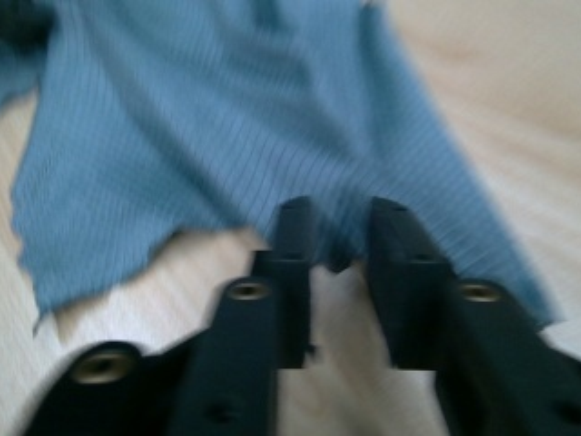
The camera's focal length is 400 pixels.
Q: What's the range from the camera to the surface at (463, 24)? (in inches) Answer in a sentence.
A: From the lens, the surface at (463, 24) is about 7 in away.
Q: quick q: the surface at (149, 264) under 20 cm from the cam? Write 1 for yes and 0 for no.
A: 1
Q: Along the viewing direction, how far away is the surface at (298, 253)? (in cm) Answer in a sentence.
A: The depth of the surface at (298, 253) is 8 cm.
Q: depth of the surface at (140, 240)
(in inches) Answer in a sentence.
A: The depth of the surface at (140, 240) is 4 in.
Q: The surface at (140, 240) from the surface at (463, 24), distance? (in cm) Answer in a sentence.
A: In the real scene, the surface at (140, 240) and the surface at (463, 24) are separated by 16 cm, point to point.
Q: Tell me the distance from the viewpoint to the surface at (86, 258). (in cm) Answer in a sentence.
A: The surface at (86, 258) lies at roughly 11 cm from the camera.
